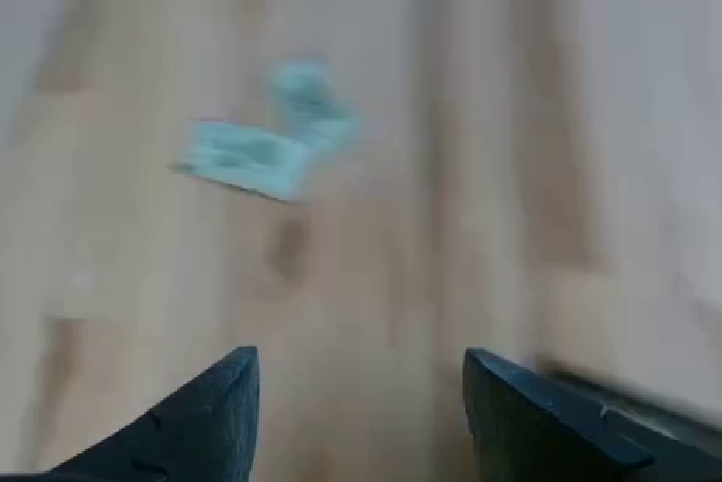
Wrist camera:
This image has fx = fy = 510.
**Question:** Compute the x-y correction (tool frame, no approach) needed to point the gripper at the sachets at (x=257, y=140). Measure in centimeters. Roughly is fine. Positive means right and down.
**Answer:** (-4, -3)

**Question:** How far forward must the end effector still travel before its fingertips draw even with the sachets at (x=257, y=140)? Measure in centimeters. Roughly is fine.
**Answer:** 18

